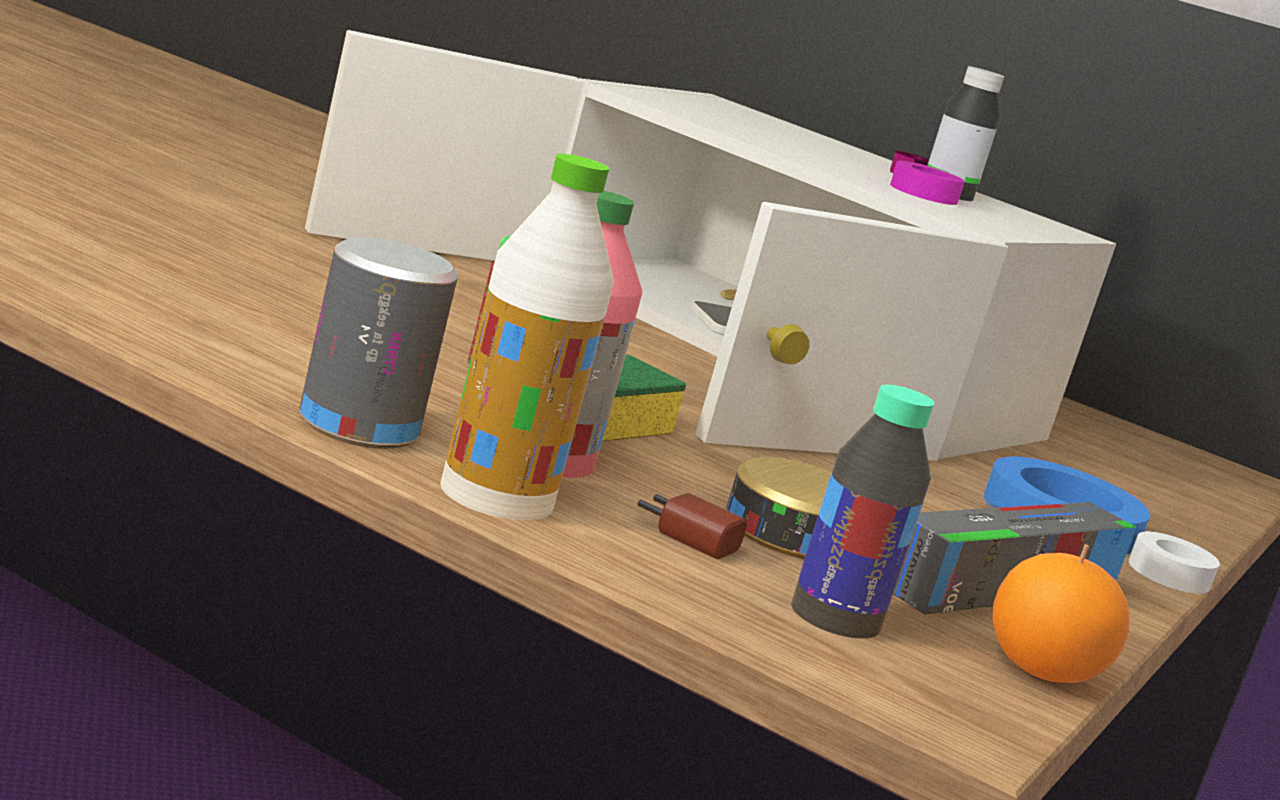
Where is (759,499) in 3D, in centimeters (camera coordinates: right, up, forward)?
(7.1, -5.9, 106.0)

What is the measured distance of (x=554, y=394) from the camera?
982mm

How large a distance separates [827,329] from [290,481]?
0.400 meters

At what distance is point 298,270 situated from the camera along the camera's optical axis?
1373 mm

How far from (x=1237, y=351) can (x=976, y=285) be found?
40.9 cm

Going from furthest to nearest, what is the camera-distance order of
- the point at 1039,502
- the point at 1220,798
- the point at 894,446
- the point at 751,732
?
1. the point at 1220,798
2. the point at 751,732
3. the point at 1039,502
4. the point at 894,446

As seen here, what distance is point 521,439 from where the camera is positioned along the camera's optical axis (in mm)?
986

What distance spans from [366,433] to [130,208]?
480 mm

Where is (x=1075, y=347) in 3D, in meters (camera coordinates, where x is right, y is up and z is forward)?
(0.357, 0.043, 1.455)

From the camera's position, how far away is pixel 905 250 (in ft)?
4.060

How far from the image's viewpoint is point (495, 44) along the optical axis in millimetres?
1904

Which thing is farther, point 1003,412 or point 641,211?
point 641,211

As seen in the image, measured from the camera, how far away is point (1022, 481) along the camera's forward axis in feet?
4.128

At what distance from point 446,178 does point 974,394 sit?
0.486 m

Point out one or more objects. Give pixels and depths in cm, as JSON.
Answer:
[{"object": "bottle", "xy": [533, 352], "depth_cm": 97.1}]

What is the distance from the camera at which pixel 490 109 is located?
59.25 inches

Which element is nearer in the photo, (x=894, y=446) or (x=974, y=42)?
(x=894, y=446)

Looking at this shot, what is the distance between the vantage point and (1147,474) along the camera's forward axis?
1.464m
